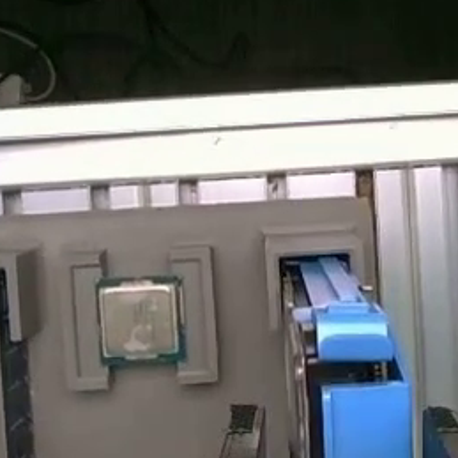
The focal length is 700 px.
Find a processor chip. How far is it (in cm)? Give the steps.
Position in the image: (138, 308)
Endpoints: (138, 277), (141, 360)
Apparent size = sqrt((141 - 138)**2 + (360 - 277)**2) = 83 px
Real size ~ 3.6 cm
Depth = focal length * real size / apparent size = 700 * 3.6 / 83 = 30.4 cm
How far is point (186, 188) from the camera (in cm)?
31.5
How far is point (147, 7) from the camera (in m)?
1.13
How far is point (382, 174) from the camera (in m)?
0.32
